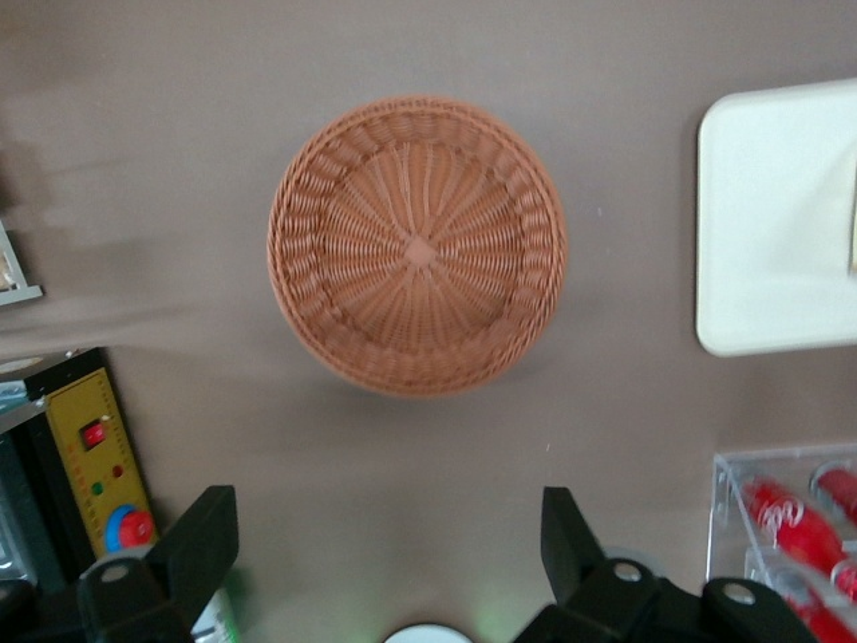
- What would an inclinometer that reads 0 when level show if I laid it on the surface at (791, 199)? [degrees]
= 0
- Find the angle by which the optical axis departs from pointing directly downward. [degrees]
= 14
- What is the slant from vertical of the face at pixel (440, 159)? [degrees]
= 87
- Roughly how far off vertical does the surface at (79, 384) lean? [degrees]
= 1
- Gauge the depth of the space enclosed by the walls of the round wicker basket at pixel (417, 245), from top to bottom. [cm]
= 4.6
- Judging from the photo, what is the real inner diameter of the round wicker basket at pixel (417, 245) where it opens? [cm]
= 27.3
